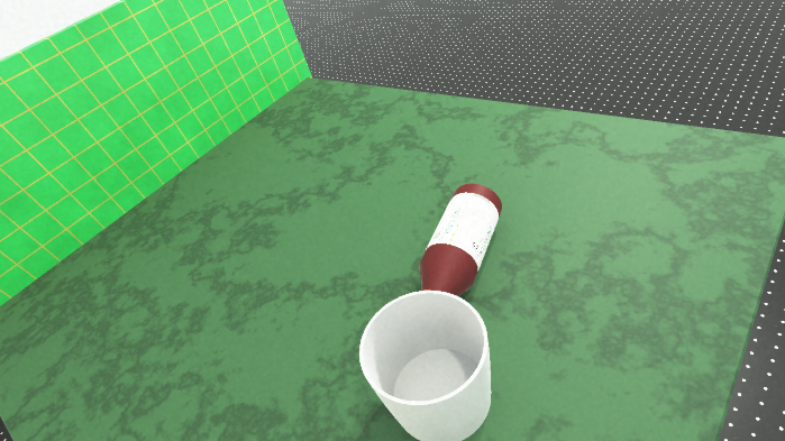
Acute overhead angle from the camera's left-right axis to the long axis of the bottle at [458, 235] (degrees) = 66°
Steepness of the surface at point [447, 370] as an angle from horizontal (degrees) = 0°
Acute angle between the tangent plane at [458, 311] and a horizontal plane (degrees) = 88°
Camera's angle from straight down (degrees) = 49°
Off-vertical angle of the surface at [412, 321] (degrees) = 3°
